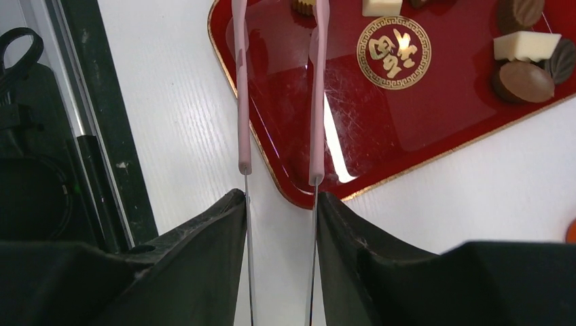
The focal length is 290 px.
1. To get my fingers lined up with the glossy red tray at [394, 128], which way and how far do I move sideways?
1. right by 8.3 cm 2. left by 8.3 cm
1
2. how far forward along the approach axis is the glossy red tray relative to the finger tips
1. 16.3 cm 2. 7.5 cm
2
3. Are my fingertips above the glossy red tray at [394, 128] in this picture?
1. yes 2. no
2
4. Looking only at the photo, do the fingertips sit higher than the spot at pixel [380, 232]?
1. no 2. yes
2
